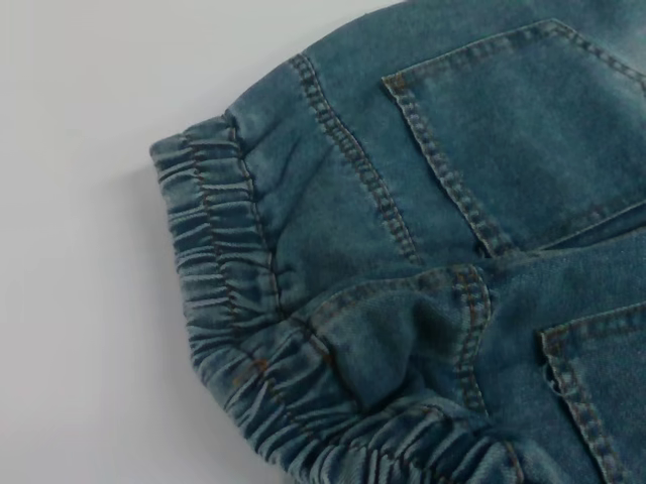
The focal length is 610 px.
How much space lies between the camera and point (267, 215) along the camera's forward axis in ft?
0.928

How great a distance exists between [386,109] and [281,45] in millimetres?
75

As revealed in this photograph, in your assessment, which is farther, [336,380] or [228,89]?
[228,89]

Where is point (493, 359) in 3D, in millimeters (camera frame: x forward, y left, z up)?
(265, -76, -49)

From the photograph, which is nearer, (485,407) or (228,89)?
(485,407)

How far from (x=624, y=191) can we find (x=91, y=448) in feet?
0.872

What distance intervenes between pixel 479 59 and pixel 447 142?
5.4cm

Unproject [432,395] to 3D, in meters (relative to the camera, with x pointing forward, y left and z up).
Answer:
(0.252, -0.047, -0.062)

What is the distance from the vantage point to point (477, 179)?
301 mm

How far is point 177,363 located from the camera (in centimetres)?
26.7

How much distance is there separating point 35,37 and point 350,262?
222 millimetres

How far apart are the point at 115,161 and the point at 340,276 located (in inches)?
5.14

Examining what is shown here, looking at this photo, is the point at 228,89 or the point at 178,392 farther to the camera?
the point at 228,89

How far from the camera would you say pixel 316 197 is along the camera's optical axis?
28.6 cm

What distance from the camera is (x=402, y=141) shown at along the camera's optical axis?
0.304 metres

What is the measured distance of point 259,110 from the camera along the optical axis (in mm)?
299

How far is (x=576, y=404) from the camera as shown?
0.259 meters

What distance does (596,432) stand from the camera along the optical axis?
254 mm

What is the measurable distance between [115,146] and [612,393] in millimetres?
258

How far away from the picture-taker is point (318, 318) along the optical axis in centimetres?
26.0

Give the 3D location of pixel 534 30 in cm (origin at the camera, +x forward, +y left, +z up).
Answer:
(33.6, -11.8, 11.6)
